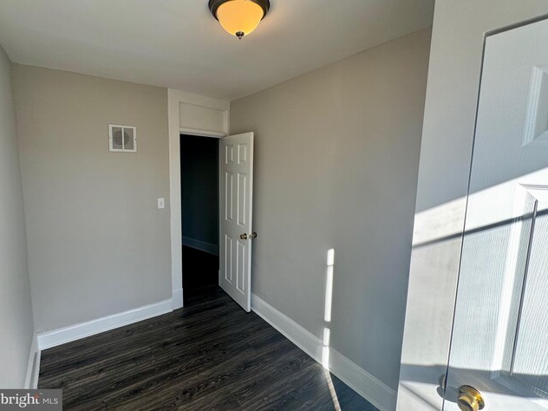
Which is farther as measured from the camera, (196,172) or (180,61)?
(196,172)

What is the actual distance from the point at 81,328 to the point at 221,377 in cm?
149

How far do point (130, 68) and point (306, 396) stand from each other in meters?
2.87

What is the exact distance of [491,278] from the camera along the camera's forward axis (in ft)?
2.50

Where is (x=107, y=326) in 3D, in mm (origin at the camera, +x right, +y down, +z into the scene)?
(-1645, 1196, 2706)

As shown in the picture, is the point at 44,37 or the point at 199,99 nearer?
the point at 44,37

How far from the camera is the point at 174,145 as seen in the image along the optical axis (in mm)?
2894

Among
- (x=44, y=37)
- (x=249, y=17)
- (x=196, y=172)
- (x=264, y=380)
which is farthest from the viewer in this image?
(x=196, y=172)

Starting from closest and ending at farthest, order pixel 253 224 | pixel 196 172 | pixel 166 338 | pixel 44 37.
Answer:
1. pixel 44 37
2. pixel 166 338
3. pixel 253 224
4. pixel 196 172

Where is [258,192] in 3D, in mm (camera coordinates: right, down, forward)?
(-164, -137, 2941)

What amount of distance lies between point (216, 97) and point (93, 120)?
1259 millimetres

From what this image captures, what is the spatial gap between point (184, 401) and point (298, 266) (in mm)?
1310

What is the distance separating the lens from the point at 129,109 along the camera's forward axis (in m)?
2.61

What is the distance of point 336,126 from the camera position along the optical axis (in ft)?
6.70

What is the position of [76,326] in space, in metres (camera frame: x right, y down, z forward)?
(-1.84, 1.13, 2.55)

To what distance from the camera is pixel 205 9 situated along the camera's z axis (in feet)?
4.57

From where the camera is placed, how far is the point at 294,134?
2.43m

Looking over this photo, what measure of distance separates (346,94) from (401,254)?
116 cm

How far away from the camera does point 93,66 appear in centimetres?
219

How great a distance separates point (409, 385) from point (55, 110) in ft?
9.87

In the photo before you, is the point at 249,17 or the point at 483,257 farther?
the point at 249,17

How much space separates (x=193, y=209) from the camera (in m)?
5.48

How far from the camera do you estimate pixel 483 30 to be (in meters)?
0.78
